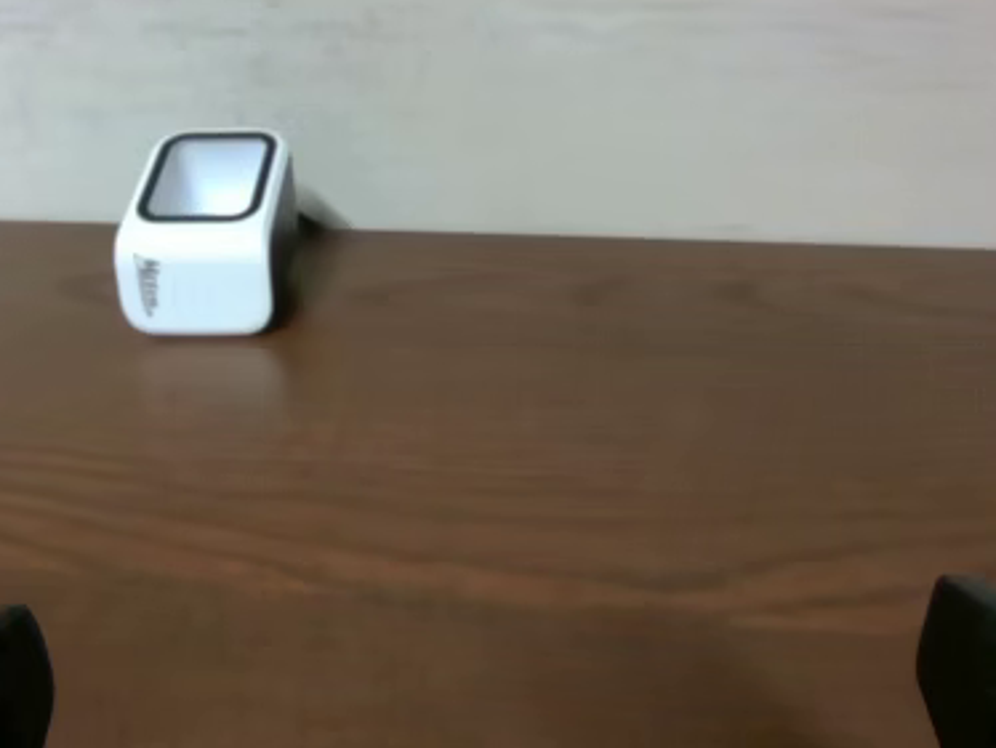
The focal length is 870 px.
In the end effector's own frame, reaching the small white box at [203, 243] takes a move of 0.144m left, 0.067m down and 0.376m forward.
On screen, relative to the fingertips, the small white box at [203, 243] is higher.
